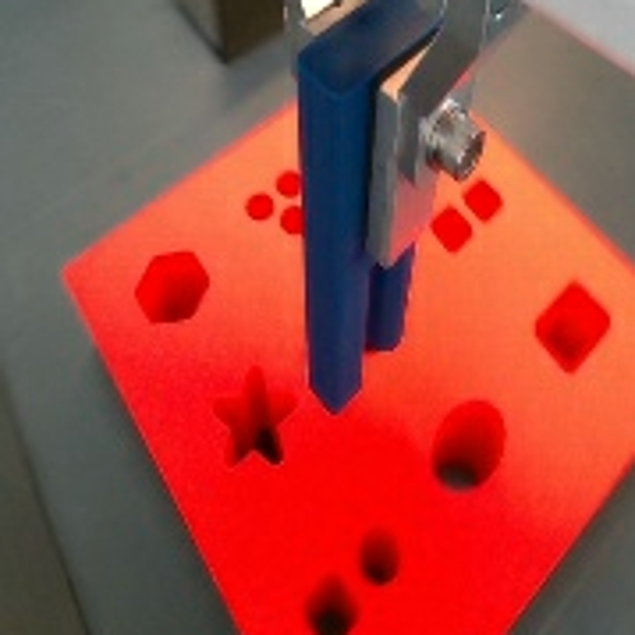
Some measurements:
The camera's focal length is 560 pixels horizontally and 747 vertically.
The 3D distance between the spot at pixel (587, 381) and the spot at pixel (501, 349) comes to 0.040 meters.
The z-distance from the camera to the spot at pixel (246, 441) is 0.273 meters.
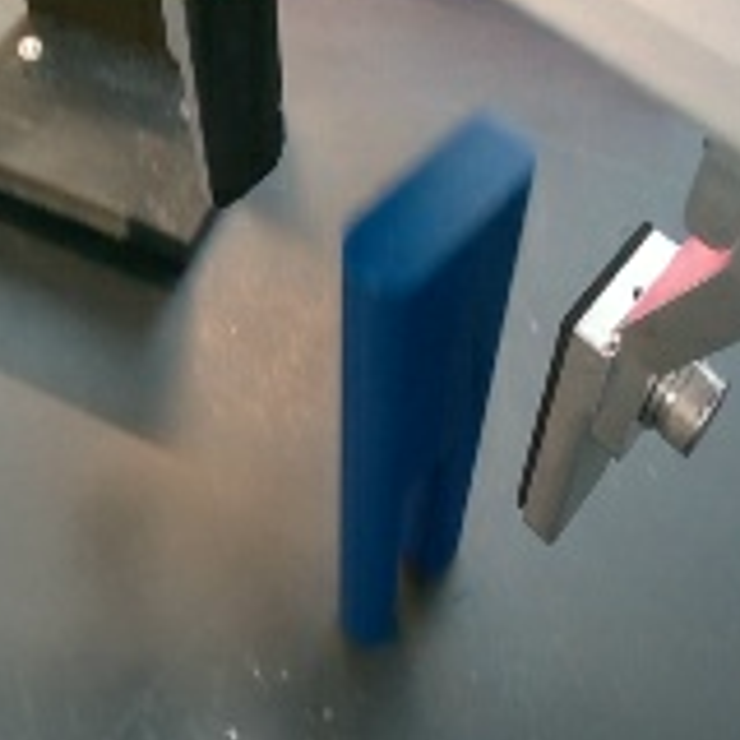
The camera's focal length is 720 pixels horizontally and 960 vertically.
The 3D distance between the spot at pixel (99, 330) and the spot at pixel (709, 487) comes to 0.197 meters.
The z-distance from the camera to the spot at pixel (270, 191) is 0.276 meters.
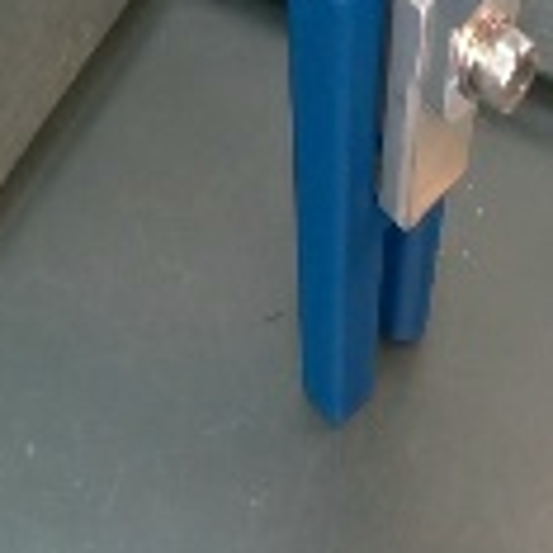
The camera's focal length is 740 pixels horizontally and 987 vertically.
The 3D distance between the spot at pixel (153, 498) and the spot at pixel (148, 423) comes to 0.016 meters.
The z-distance from the camera to the spot at pixel (153, 498) is 0.186 meters.
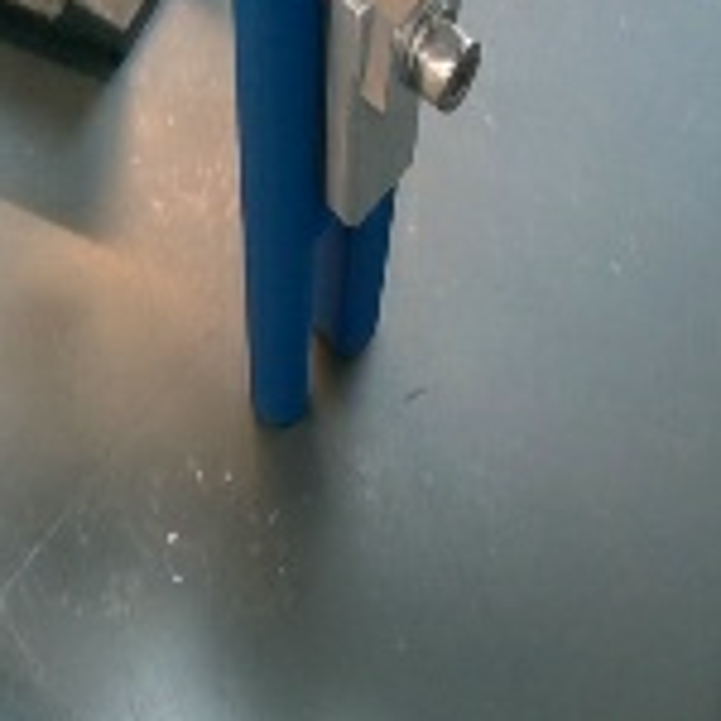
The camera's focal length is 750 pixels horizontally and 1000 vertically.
The 3D distance between the spot at pixel (209, 305) and the spot at pixel (45, 535) comes to 0.062 meters.
The z-distance from the camera to the spot at pixel (204, 463) is 0.187 meters.
